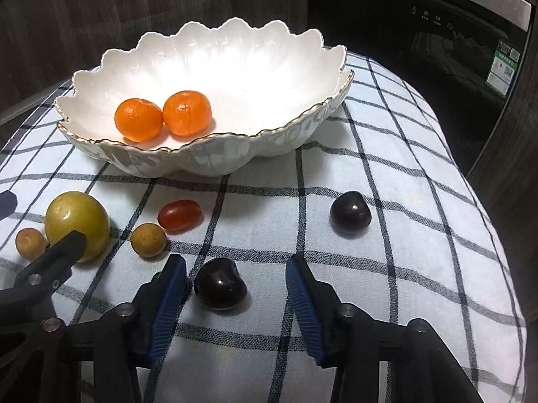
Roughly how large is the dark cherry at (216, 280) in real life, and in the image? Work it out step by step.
Real size: about 2.8 cm
Edges: (207, 261), (230, 309)
Size in pixels = sqrt((230 - 207)^2 + (309 - 261)^2) = 53 px
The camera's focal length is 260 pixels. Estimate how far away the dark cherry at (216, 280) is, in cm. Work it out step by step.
Depth = focal length * real size / size in pixels = 260 * 2.8 / 53 = 13.7 cm
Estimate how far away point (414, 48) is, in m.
0.370
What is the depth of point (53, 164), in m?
0.236
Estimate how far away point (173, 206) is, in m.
0.170
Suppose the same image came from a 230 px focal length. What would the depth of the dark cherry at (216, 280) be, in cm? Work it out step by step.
Depth = focal length * real size / size in pixels = 230 * 2.8 / 53 = 12.2 cm
